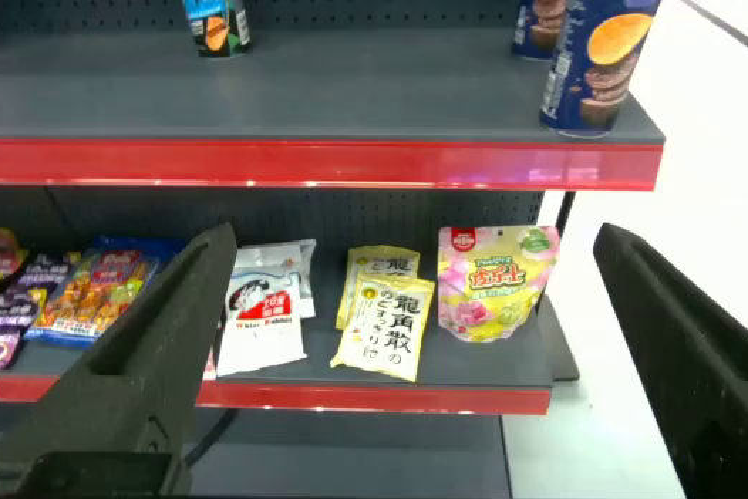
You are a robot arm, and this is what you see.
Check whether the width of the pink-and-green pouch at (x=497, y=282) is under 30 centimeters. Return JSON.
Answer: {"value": true}
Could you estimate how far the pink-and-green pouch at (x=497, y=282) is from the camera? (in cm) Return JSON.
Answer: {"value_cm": 68.9}
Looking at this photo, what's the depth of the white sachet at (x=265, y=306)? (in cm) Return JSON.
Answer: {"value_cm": 75.2}
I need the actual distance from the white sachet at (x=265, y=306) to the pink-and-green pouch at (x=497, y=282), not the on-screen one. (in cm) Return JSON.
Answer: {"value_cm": 36.3}
